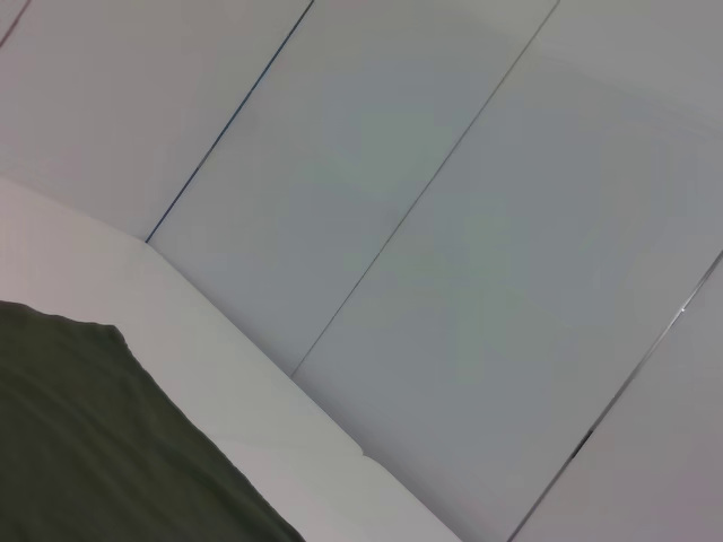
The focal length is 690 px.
<question>Compared with the point at (306,447), is the point at (268,160) closer to the camera? (yes/no)</question>
<answer>No</answer>
<question>Give the depth of the point at (84,123) relative to the camera.</question>
<answer>104 cm</answer>
<question>Checking: how far is the point at (526,285) from my camera right now?</question>
<answer>94 cm</answer>
<question>Please compute the straight-line distance between the point at (390,436) and the point at (147,313).</question>
<answer>37 cm</answer>
